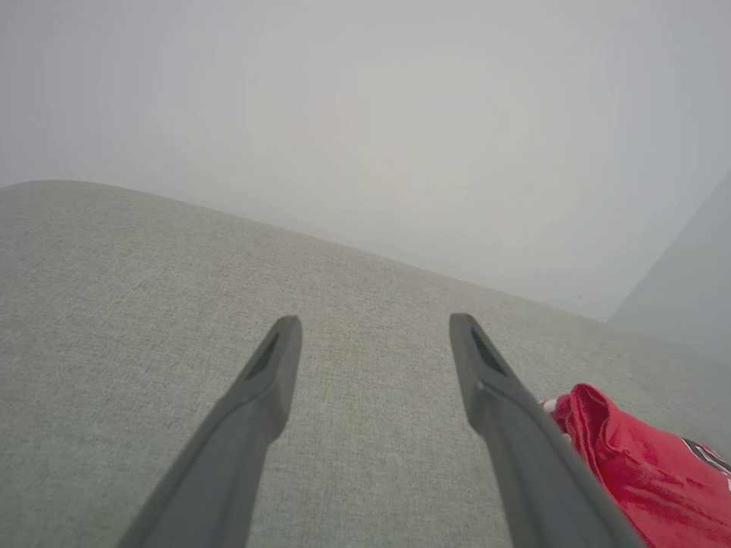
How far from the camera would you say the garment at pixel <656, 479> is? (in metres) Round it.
approximately 0.19 metres
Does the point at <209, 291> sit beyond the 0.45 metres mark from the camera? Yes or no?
no
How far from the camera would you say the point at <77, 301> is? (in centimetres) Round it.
approximately 24 centimetres
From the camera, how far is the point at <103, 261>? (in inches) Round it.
approximately 11 inches
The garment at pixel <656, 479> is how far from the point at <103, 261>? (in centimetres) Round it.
approximately 38 centimetres
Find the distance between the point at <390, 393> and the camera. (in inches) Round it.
approximately 10 inches
